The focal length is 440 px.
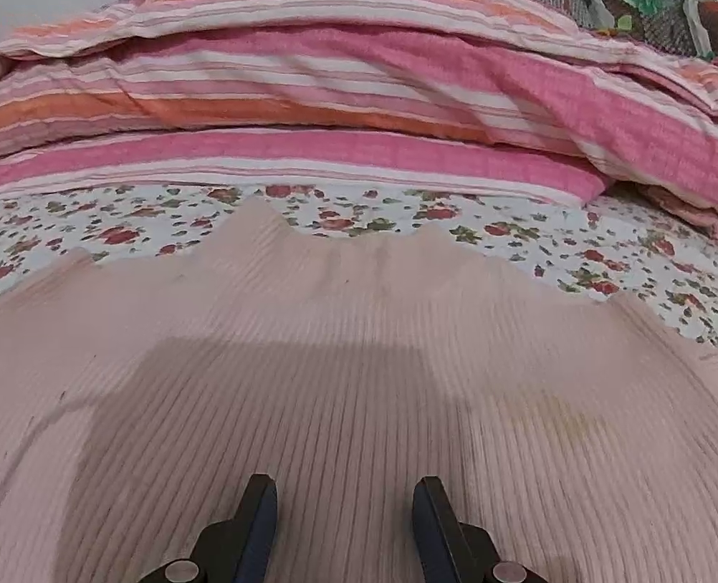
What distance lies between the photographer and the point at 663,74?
340 mm

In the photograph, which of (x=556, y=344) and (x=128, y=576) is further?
(x=556, y=344)

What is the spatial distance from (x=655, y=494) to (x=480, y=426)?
66mm

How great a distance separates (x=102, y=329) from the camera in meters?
0.172

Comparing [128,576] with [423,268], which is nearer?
[128,576]

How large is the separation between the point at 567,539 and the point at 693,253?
371mm

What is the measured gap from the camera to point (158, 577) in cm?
6.3

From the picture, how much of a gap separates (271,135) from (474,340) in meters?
0.336

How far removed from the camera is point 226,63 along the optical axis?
0.394 metres

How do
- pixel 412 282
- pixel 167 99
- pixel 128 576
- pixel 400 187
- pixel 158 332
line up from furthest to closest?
pixel 167 99, pixel 400 187, pixel 412 282, pixel 158 332, pixel 128 576

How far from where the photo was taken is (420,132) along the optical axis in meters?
0.432

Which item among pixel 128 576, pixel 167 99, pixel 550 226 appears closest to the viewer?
pixel 128 576

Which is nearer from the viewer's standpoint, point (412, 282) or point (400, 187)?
point (412, 282)

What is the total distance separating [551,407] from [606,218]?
11.83 inches

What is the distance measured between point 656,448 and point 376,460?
0.101m

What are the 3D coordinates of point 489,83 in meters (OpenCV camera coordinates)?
(0.120, -0.199, 0.370)

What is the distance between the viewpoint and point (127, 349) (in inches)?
6.34

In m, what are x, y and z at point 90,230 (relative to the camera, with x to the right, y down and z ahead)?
(-0.215, -0.059, 0.311)

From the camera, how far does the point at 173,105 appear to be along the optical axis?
421 millimetres

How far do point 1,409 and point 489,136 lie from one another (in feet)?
1.433

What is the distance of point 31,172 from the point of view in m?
0.421

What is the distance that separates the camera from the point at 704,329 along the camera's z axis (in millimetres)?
232

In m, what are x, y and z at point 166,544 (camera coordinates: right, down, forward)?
(-0.052, 0.065, 0.095)
